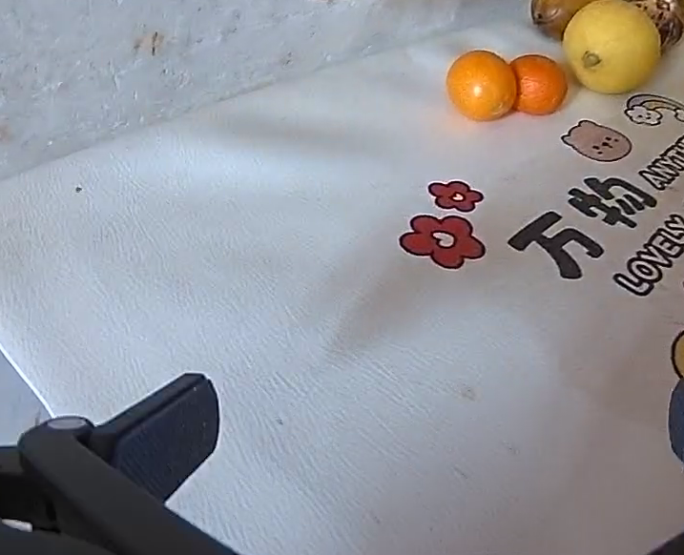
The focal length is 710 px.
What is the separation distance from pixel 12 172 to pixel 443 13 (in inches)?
10.27

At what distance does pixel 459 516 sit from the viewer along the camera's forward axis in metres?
0.179

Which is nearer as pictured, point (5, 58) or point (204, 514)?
point (204, 514)

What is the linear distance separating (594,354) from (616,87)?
199mm

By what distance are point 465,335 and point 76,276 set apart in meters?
0.132

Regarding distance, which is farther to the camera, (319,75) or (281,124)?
(319,75)

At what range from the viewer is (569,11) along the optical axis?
1.323ft

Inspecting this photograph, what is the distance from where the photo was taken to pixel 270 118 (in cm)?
31.5

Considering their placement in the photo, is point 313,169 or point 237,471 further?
point 313,169

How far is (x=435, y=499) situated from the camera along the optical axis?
0.599 feet

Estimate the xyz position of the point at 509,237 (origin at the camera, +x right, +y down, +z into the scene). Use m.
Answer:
(0.065, -0.015, 0.269)

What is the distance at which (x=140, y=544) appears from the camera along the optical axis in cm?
7.1

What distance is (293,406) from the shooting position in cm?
20.2

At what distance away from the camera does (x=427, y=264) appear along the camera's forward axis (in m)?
0.253

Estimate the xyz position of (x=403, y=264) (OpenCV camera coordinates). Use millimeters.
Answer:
(22, -5, 252)

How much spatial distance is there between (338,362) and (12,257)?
0.397 ft

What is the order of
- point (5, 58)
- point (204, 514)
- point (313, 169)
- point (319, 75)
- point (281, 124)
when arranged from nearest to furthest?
1. point (204, 514)
2. point (5, 58)
3. point (313, 169)
4. point (281, 124)
5. point (319, 75)

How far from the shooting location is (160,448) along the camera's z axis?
0.115 metres

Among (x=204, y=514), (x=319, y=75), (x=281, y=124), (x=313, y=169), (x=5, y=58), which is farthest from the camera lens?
(x=319, y=75)

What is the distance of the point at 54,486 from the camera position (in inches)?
3.21

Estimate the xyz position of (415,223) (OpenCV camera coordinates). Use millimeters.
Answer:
(28, -21, 270)

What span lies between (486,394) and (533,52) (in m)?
0.271
